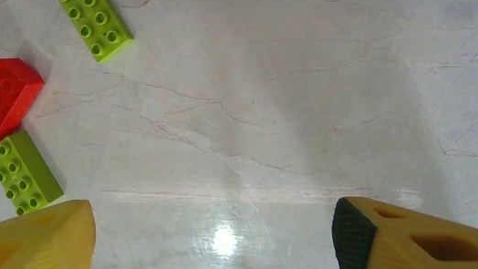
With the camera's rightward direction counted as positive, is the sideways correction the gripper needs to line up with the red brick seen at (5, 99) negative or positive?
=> Negative
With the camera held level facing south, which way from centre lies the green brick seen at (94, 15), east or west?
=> East
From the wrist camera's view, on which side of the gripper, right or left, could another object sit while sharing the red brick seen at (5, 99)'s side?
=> Left
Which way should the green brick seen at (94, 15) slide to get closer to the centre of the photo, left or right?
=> Right
